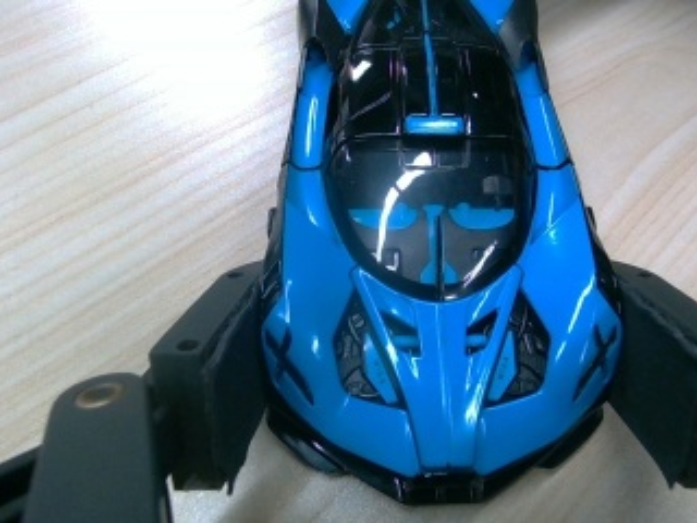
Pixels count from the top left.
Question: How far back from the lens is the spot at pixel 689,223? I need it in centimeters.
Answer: About 11.7 cm.

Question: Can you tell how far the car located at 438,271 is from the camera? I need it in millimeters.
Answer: The camera is 79 mm from the car located at 438,271.

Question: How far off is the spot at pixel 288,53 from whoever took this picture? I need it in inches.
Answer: 6.3 in or so.

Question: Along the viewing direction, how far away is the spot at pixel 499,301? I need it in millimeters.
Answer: 76 mm.

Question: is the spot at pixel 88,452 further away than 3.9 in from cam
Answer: no

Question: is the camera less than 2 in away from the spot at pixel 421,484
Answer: no

